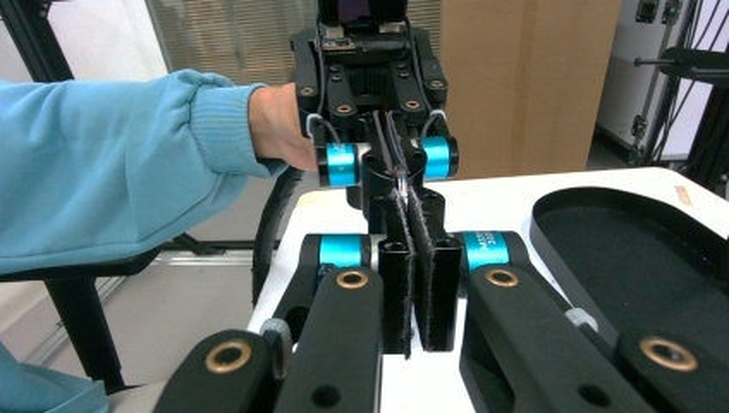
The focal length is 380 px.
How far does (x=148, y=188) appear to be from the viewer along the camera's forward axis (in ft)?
0.919

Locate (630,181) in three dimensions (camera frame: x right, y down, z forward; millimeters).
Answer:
(383, -35, 535)

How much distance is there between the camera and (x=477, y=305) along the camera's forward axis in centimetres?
6.7

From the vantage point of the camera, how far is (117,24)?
1.720 metres

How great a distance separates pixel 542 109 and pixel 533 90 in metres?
0.105

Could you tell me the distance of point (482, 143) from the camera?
1858 millimetres

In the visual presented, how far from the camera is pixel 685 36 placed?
1.093m

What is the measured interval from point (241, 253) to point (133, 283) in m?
0.439

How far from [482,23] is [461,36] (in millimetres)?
98

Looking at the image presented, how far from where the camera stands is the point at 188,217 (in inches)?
11.79

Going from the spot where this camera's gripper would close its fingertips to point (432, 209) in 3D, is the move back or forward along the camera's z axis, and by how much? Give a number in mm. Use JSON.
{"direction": "back", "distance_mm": 21}

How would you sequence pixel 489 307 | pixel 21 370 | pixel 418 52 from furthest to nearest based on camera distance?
pixel 21 370, pixel 418 52, pixel 489 307

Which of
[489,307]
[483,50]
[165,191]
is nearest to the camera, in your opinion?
[489,307]

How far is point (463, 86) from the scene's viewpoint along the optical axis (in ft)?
5.685

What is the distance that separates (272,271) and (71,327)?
0.312 metres

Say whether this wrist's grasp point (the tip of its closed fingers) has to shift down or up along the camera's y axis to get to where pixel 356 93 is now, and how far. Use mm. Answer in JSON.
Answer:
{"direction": "up", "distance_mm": 64}

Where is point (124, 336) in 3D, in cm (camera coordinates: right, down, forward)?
(-79.5, 43.3, 123.1)

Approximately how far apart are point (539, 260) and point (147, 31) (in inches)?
81.13

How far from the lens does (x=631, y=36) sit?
183.2 centimetres

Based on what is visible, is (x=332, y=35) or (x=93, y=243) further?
(x=93, y=243)

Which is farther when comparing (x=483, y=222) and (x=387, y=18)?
(x=483, y=222)

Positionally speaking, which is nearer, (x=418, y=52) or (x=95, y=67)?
(x=418, y=52)

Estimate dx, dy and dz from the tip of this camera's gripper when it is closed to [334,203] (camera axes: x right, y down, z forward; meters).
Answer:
(-0.052, -0.009, 0.439)

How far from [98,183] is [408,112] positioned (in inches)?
10.02

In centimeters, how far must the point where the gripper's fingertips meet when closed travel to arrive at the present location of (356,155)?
4.3

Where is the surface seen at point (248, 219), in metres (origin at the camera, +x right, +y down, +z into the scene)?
(-0.548, 0.064, 1.772)

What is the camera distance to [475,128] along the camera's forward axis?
1822mm
